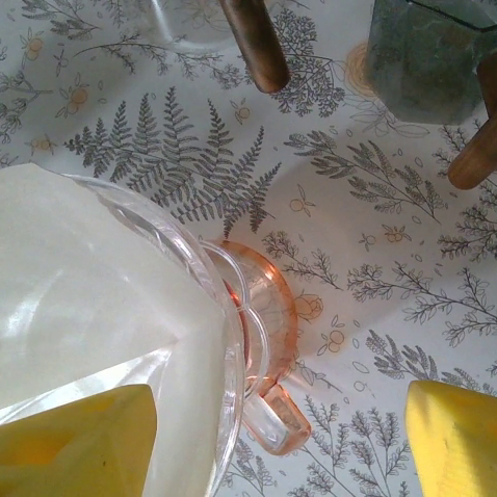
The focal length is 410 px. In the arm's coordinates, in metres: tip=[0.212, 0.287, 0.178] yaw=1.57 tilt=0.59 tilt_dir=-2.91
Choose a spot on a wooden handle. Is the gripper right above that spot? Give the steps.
Wooden handle: pixel (247, 18)
Spot straight below the gripper: (318, 338)
Error right in the image ≈ -0.025 m
Error up in the image ≈ 0.163 m
Image right, in the arm's axes = (cos(yaw), sin(yaw)) = (cos(1.57), sin(1.57)) = (0.001, 1.000)
Image up, in the arm's axes = (-sin(yaw), cos(yaw)) = (-1.000, 0.001)
Move = error right · image right + error up · image up = -0.025 · (0.001, 1.000) + 0.163 · (-1.000, 0.001) = (-0.163, -0.025) m
New position = tip + move = (0.212, 0.287) + (-0.163, -0.025) = (0.049, 0.262) m
Length of the move = √((-0.163)² + (-0.025)²) = 0.165 m
Lined up (within 0.02 m)? 0.165 ≥ 0.02, so no
